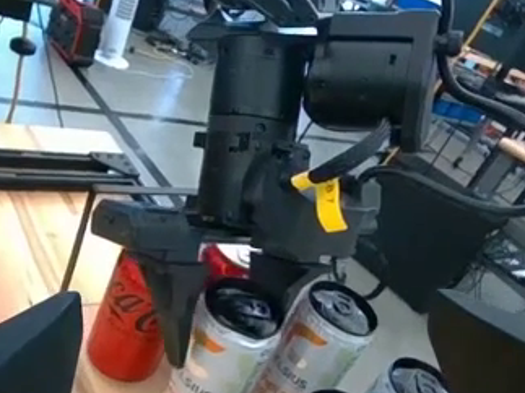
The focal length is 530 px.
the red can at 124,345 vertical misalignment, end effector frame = Down by 18.4 centimeters
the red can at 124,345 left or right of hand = Left
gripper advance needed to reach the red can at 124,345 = 25.8 centimeters
